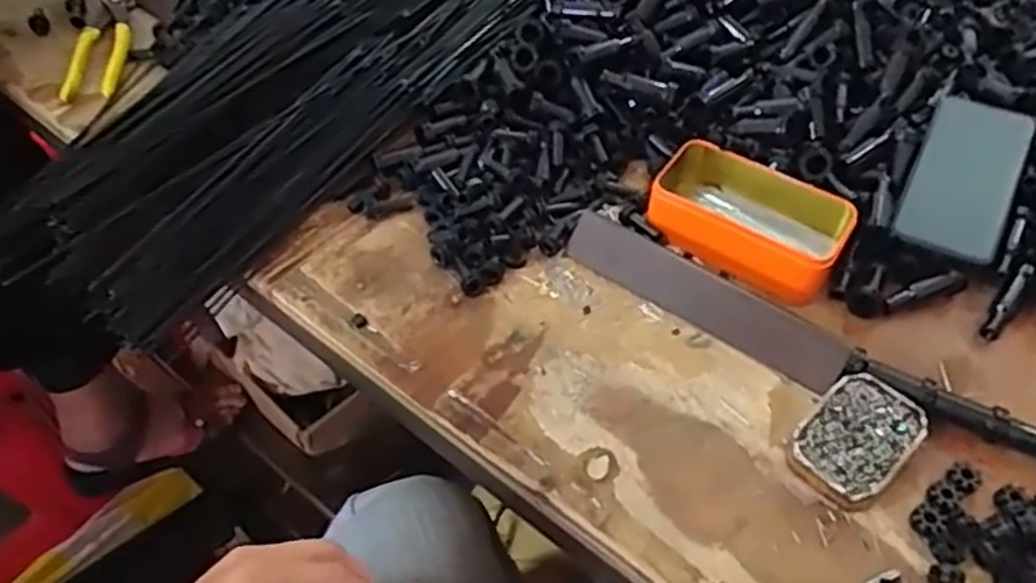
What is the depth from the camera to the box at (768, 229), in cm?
62.3
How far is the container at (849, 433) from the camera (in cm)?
51.7
